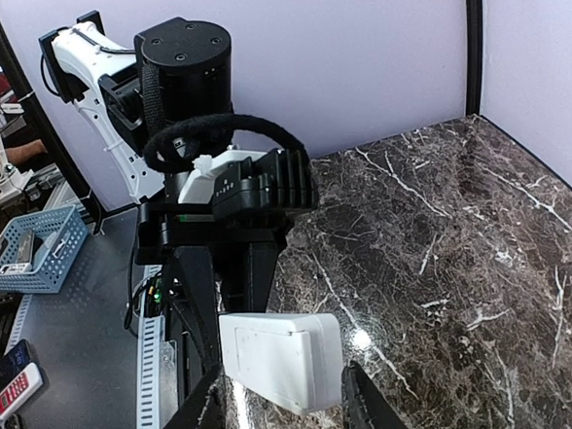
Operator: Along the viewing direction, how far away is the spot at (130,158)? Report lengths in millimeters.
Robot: The spot at (130,158) sits about 452 mm away.
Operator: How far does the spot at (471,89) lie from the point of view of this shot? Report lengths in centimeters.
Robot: 73.9 cm from the camera.
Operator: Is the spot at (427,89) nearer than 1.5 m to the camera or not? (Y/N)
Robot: Y
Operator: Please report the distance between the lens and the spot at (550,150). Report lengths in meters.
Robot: Roughly 0.549 m from the viewpoint.
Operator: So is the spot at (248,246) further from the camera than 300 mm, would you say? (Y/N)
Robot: N
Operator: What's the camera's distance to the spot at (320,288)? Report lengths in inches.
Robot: 19.2 in.
